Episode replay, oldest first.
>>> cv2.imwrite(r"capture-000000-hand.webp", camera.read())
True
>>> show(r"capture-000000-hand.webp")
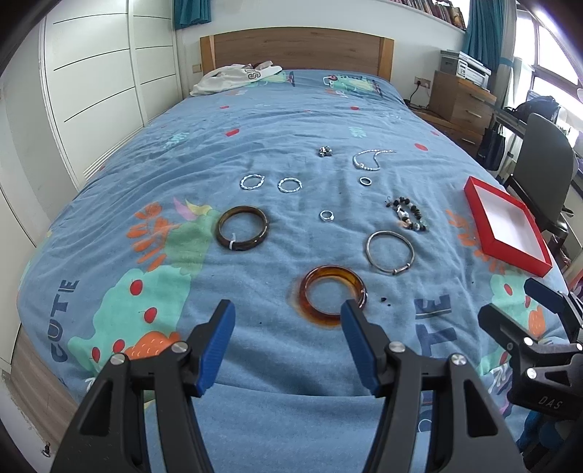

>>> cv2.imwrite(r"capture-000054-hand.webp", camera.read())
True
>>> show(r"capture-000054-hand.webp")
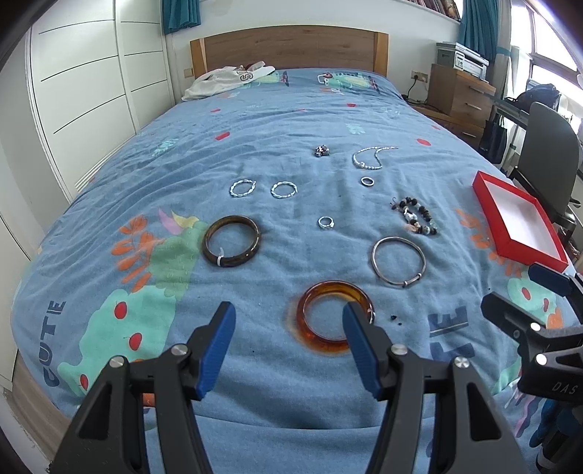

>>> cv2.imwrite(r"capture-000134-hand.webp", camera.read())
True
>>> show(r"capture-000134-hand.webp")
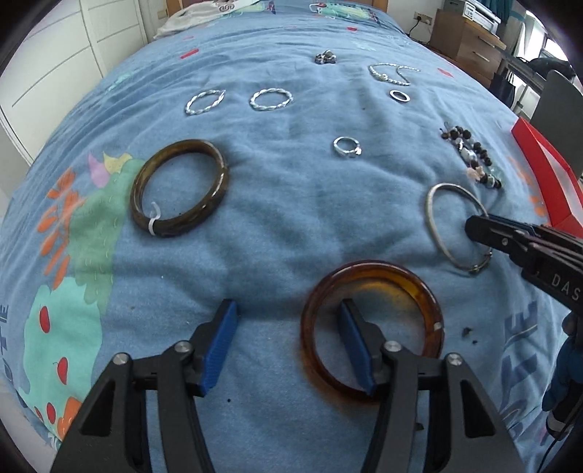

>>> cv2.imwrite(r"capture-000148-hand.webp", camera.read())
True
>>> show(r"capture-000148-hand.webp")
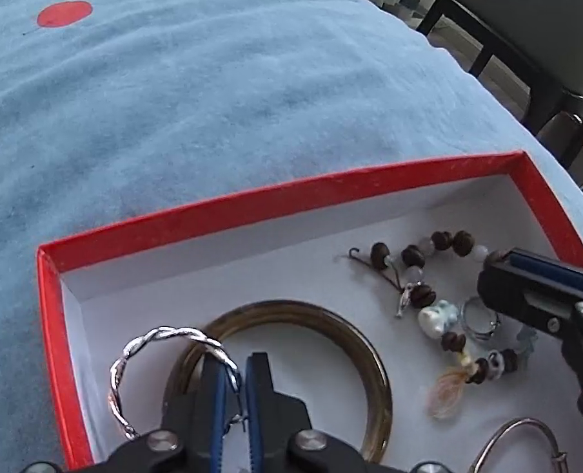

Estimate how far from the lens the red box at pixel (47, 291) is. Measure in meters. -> 0.089 metres
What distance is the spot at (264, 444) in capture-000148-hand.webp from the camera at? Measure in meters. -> 0.076 metres
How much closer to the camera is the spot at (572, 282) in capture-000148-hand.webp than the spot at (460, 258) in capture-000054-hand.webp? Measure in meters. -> 0.113 metres
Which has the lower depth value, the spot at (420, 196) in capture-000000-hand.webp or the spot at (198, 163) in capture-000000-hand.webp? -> The spot at (420, 196) in capture-000000-hand.webp
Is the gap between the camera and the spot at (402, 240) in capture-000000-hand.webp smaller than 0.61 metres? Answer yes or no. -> Yes
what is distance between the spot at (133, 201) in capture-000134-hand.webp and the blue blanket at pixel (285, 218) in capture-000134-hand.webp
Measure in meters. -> 0.106 metres
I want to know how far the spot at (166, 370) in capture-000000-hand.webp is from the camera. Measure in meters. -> 0.060 metres
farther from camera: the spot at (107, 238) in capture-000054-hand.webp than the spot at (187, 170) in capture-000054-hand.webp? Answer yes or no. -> No
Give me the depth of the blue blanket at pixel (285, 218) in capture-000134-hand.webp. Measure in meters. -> 0.124 metres
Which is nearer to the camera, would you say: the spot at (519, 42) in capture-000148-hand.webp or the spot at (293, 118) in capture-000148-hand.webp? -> The spot at (293, 118) in capture-000148-hand.webp
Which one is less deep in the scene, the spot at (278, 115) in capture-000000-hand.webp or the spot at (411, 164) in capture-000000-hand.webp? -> The spot at (411, 164) in capture-000000-hand.webp
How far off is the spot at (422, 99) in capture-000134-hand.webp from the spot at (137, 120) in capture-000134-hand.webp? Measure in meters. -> 0.322 metres
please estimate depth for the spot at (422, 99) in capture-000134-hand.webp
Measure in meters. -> 0.185 metres
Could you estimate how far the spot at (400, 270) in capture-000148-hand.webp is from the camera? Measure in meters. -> 0.156 metres
